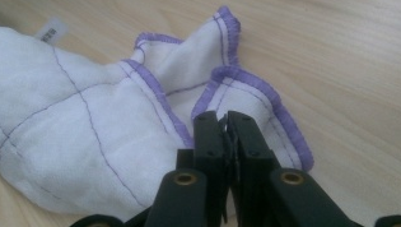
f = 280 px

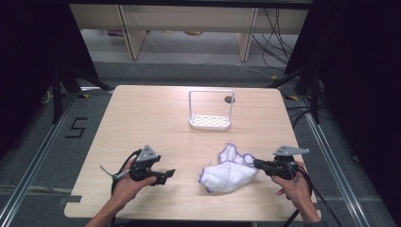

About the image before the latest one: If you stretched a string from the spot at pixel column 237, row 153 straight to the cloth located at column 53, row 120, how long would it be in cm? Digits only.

11

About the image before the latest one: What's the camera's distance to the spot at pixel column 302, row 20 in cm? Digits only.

22

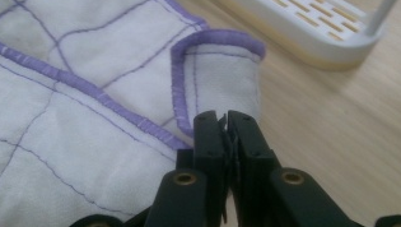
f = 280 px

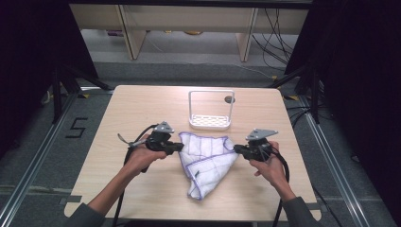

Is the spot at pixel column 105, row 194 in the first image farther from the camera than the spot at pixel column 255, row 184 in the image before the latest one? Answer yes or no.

Yes

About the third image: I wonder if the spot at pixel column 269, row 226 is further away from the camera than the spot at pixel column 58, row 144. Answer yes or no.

No

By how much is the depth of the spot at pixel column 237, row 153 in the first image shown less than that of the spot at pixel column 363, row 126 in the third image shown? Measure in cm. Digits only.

10

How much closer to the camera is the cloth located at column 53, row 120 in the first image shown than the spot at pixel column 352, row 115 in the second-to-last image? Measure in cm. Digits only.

4

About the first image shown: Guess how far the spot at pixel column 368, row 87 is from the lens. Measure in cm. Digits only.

18

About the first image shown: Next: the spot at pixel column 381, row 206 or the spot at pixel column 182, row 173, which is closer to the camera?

spot at pixel column 182, row 173

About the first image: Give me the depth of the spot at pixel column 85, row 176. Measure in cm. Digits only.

13

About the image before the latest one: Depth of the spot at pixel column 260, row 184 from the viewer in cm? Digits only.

8

